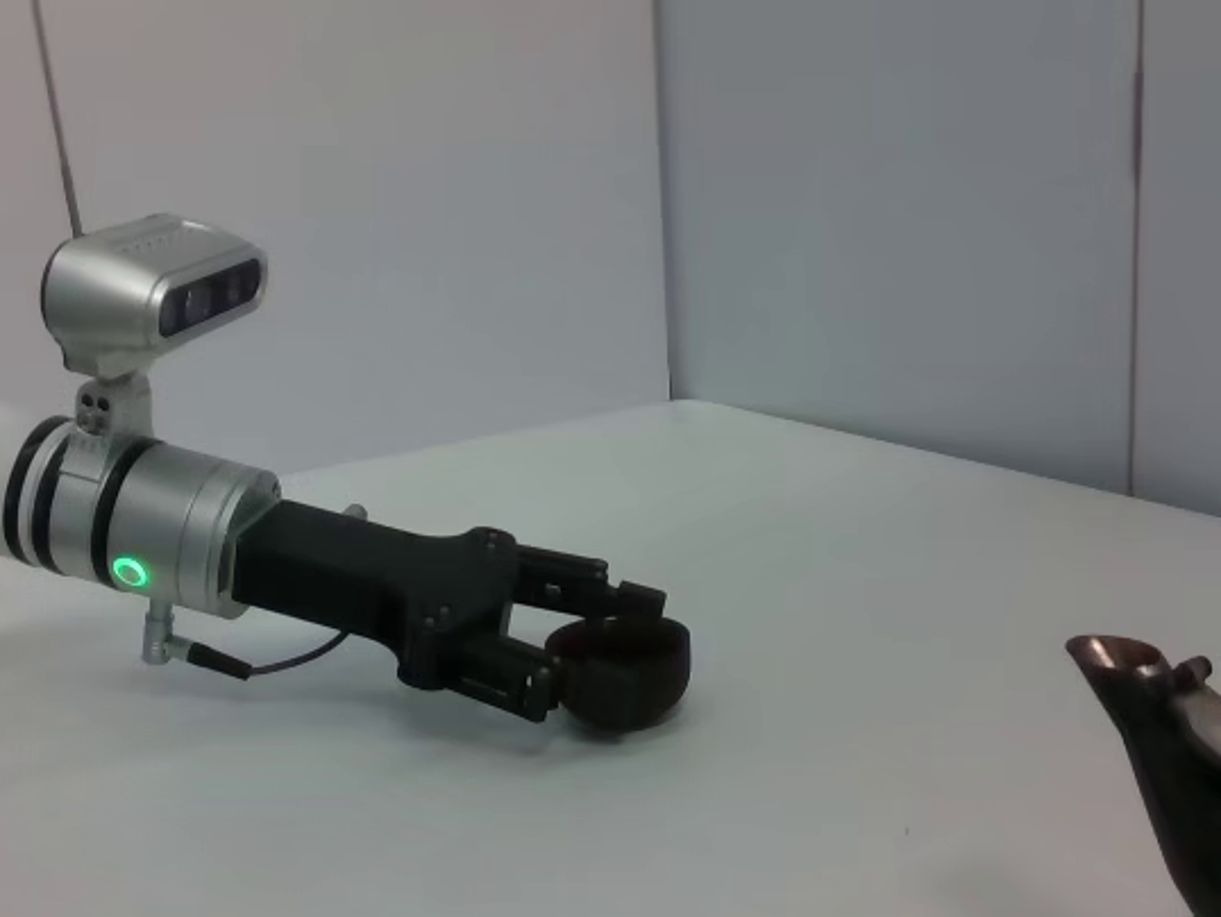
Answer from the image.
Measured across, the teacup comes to 5 centimeters.
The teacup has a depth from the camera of 46 centimeters.
